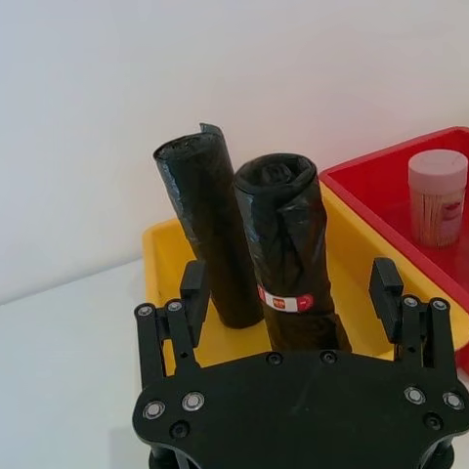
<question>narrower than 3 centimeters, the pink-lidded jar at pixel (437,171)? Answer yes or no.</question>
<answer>no</answer>
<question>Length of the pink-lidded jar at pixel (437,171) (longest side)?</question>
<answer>about 10 centimeters</answer>
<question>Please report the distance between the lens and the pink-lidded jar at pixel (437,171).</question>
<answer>about 36 centimeters</answer>
